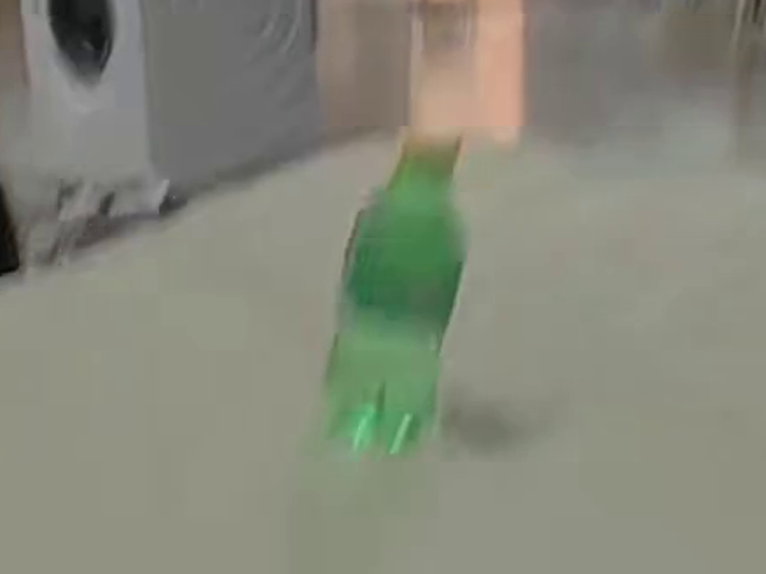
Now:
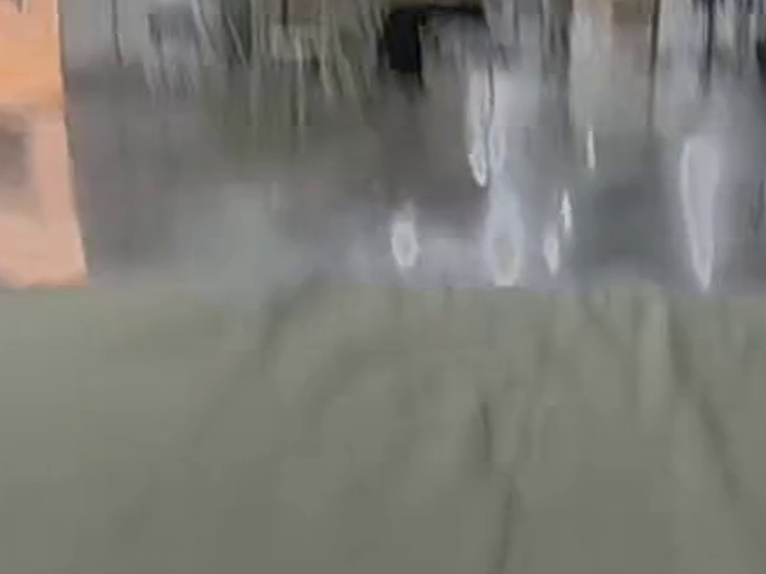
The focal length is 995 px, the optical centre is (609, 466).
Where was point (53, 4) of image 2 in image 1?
out of view
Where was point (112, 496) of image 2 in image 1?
out of view
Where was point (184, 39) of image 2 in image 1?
out of view
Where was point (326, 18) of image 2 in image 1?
out of view
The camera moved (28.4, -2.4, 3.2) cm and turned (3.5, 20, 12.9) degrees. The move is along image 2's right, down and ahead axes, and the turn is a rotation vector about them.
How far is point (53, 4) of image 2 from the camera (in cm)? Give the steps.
In image 1: out of view, so can't triangulate
Depth: about 592.1 cm
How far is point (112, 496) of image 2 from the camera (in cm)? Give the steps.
In image 1: out of view, so can't triangulate
Depth: about 54.9 cm
